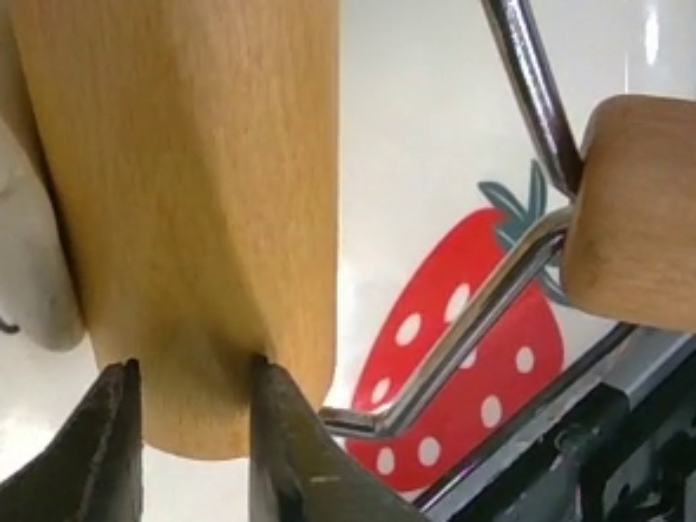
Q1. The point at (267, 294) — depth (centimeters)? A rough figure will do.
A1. 14

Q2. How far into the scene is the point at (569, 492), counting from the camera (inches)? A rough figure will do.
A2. 13

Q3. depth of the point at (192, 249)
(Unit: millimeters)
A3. 129

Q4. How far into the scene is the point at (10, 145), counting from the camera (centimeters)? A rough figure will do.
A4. 13

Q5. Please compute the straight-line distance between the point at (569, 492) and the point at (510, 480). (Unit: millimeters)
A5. 30

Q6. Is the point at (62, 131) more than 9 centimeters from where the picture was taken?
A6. Yep

